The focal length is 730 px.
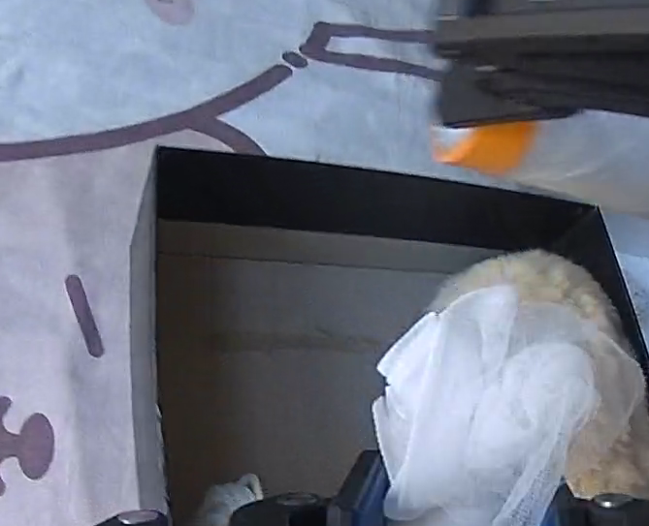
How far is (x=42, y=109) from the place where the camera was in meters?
0.315

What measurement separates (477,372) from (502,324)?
12 mm

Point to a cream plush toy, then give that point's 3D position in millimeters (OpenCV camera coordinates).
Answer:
[536,277], at (82, 5, 273)

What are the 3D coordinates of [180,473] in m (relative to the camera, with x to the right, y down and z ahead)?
(-0.054, 0.075, 0.254)

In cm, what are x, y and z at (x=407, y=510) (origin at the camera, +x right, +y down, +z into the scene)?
(1.4, 4.4, 12.4)

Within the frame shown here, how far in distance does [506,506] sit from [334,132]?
27.1 centimetres

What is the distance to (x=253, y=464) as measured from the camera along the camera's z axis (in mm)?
265

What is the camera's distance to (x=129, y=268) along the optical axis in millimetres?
291

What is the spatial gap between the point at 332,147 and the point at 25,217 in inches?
6.07

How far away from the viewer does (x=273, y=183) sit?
26.6cm

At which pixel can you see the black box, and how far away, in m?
(148, 292), 0.221 m

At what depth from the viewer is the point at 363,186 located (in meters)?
0.278

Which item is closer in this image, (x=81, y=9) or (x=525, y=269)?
(x=525, y=269)

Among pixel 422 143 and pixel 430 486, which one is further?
pixel 422 143

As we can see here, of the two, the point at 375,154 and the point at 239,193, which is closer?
the point at 239,193

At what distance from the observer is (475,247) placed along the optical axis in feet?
1.069

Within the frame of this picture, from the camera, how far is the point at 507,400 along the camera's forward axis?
12.6 cm

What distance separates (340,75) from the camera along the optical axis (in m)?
0.392

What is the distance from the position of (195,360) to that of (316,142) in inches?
5.28
